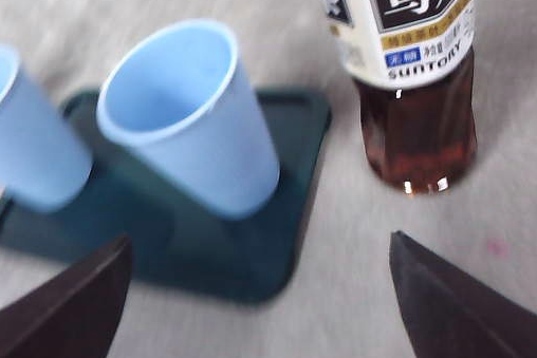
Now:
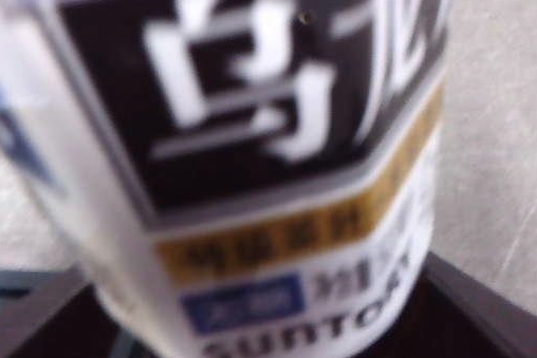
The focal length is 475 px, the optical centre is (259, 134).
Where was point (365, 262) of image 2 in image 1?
[439, 43]
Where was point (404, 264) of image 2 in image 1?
[457, 47]
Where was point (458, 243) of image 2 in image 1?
[523, 66]
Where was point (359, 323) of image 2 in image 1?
[439, 65]
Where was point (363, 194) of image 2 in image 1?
[435, 24]
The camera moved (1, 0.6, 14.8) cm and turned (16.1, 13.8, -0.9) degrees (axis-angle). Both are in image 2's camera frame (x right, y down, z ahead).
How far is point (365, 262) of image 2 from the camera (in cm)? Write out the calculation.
Match in image 1: (439, 43)
Lens distortion: small
With the camera's turn undone = (439, 43) rotated by (-16.1, -13.8, 0.9) degrees = (315, 181)
Parallax in y = 181 − 262 = -81 px
Pixels from centre = 181 − 134 = 47 px
Depth = (focal length × move down − pixels from centre × move ahead) / parallax = (475 × 0.6 − 47 × 14.8) / (-81) = (285 − 695.6) / (-81) = -410.6 / (-81) = 5.1 cm
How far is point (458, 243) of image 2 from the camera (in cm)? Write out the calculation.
Match in image 1: (523, 66)
Lens distortion: small
With the camera's turn undone = (523, 66) rotated by (-16.1, -13.8, 0.9) degrees = (388, 204)
Parallax in x = 388 − 458 = -70 px
Pixels from centre = 388 − 259 = 129 px
Depth = (focal length × move right − pixels from centre × move ahead) / parallax = (475 × 1 − 129 × 14.8) / (-70) = (475 − 1909.2) / (-70) = -1434.2 / (-70) = 20.5 cm
